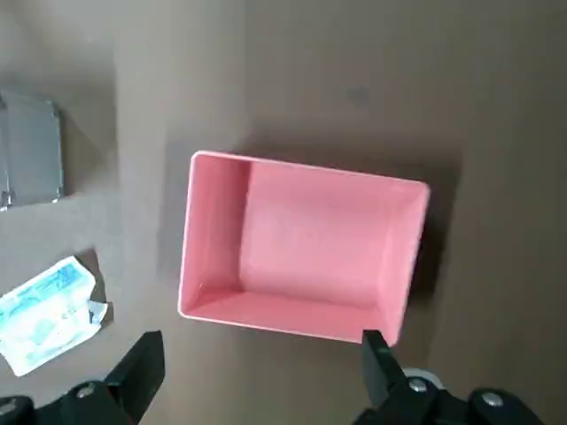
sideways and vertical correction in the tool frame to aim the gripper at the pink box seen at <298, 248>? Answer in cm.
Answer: 2.9 cm to the right, 5.1 cm down
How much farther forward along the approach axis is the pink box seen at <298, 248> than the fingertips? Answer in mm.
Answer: roughly 416 mm
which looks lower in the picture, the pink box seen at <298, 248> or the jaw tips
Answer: the jaw tips
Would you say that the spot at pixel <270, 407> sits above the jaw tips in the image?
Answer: no
